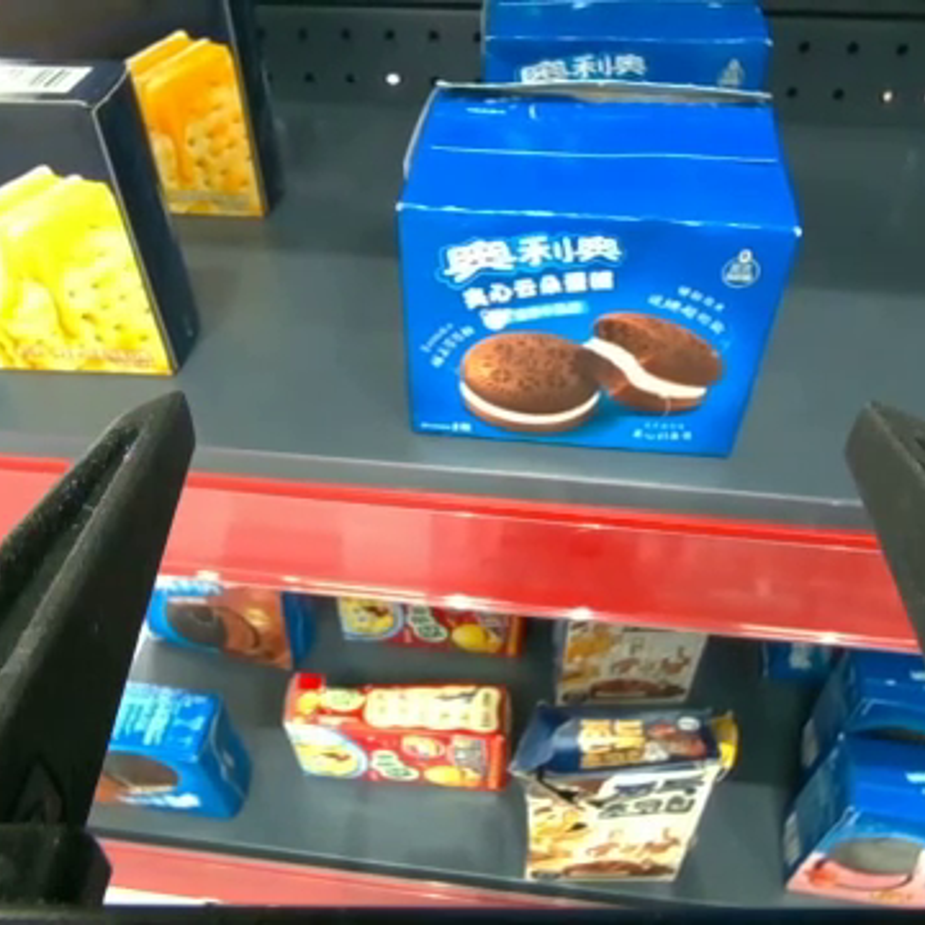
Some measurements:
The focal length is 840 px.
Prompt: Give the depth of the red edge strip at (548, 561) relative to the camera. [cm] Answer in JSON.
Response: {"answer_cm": 26.7}

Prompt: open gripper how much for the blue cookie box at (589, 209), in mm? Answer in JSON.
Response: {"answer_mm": 102}

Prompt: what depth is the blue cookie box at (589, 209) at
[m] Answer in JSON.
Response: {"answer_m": 0.215}

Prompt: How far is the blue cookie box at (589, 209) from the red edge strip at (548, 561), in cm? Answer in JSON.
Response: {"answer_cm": 10.9}

